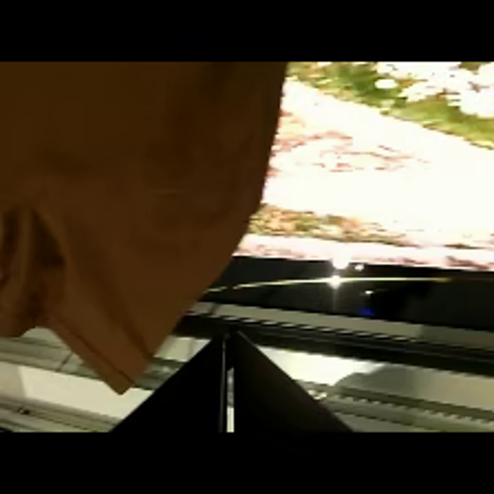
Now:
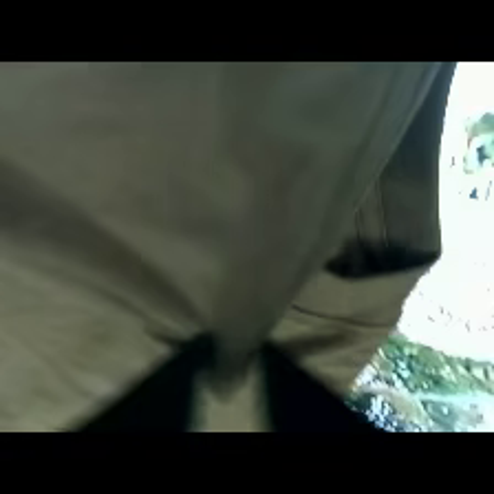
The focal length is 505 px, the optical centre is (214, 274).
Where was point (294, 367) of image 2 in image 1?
on the gripper
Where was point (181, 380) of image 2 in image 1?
on the gripper
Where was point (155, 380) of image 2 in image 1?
on the gripper
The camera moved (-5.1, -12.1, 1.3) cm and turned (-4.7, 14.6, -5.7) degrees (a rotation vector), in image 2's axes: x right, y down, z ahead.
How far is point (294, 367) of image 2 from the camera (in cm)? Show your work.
Same point in image 1: it moves with the camera, so can't triangulate
Depth by eye ≈ 16.9 cm
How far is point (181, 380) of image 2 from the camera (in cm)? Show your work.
Same point in image 1: it moves with the camera, so can't triangulate
Depth by eye ≈ 14.9 cm
